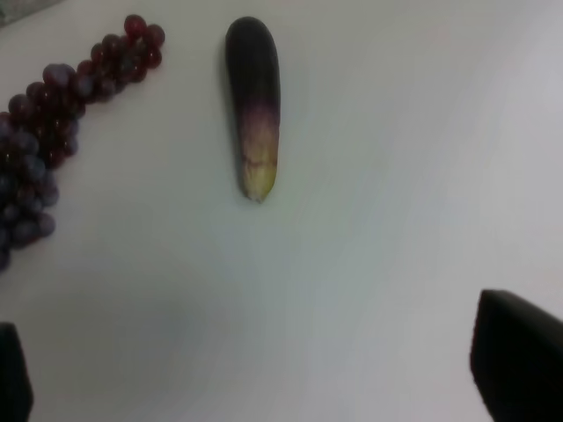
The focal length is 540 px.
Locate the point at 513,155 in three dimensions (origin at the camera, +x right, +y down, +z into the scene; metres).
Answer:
(0.178, -0.053, 0.429)

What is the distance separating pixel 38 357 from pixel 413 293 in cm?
26.6

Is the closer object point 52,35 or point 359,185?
point 359,185

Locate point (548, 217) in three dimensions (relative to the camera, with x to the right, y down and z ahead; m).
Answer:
(0.196, -0.004, 0.408)

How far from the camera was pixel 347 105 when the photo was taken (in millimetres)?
451

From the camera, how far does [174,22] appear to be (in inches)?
19.29

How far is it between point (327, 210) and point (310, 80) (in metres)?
0.122

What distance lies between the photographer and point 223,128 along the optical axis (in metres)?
0.446

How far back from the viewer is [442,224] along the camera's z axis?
40.8 centimetres

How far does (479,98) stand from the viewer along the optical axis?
0.451 meters

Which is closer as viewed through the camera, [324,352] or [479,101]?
[324,352]

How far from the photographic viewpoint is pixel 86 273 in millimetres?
400

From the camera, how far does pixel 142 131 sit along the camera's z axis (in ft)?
1.467

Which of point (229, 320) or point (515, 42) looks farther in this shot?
point (515, 42)

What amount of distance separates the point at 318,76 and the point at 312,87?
13 millimetres

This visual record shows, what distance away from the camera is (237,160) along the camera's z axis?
1.424ft

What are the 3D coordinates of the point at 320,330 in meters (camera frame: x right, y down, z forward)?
(0.024, 0.076, 0.379)

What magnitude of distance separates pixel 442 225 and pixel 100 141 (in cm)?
28.1

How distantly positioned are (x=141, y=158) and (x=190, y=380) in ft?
0.593

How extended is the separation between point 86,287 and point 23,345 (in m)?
0.056

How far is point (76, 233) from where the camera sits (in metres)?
0.413
